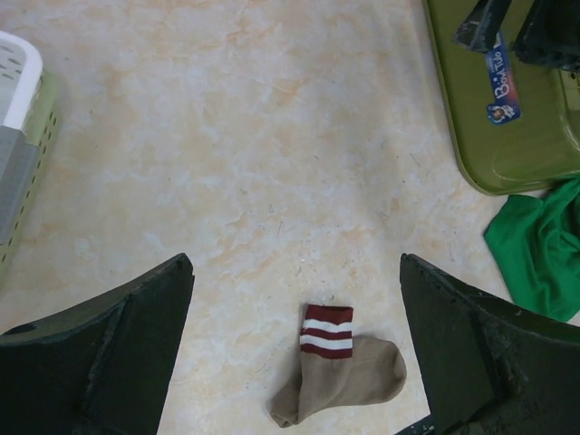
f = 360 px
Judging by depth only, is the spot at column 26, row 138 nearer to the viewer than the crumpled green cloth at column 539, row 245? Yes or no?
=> yes
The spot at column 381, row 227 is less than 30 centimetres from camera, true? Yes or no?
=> no
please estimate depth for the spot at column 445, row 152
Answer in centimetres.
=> 52.3
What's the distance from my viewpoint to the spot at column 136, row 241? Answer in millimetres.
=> 365
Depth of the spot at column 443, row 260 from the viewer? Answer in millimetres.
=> 496
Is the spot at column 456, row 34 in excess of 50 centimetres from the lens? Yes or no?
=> no
